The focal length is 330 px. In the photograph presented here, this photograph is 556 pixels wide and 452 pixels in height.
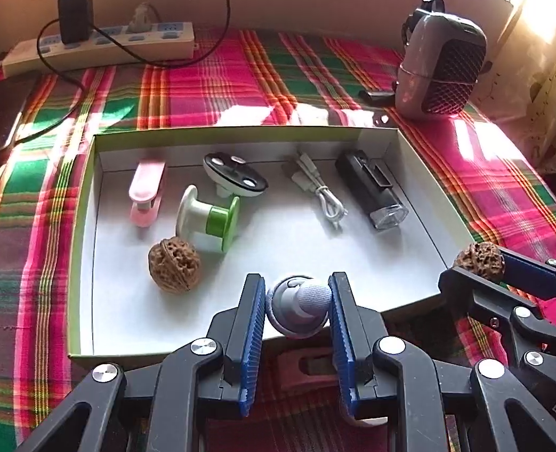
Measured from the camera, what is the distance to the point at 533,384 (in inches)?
2.95

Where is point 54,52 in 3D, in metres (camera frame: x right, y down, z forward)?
(-0.268, -0.195, 0.280)

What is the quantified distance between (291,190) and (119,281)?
13.5 centimetres

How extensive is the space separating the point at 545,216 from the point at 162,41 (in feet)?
1.633

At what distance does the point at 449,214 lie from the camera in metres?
0.215

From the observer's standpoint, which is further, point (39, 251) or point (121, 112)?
point (121, 112)

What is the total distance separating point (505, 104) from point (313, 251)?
0.712 m

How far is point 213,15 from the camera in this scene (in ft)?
1.358

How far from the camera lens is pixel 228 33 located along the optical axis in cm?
41.9

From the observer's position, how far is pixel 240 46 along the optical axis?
396mm

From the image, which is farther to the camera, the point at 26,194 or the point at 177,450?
the point at 26,194

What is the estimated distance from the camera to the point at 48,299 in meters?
0.155

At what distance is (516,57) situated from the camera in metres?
0.532

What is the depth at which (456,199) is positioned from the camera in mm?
277

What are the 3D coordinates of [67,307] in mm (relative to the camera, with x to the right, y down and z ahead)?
(-93, 38, 122)

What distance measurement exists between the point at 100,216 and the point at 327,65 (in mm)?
352

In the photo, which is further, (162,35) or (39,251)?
(162,35)

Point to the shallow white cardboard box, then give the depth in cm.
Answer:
(82,264), 15.2 cm
